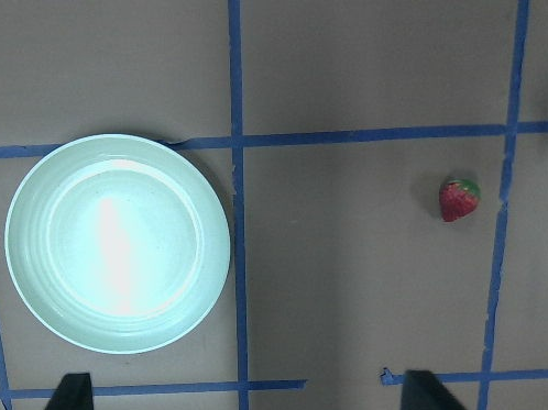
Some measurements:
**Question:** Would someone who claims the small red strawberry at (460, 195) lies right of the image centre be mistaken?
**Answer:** no

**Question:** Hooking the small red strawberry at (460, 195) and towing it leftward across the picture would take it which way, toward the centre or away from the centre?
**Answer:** toward the centre

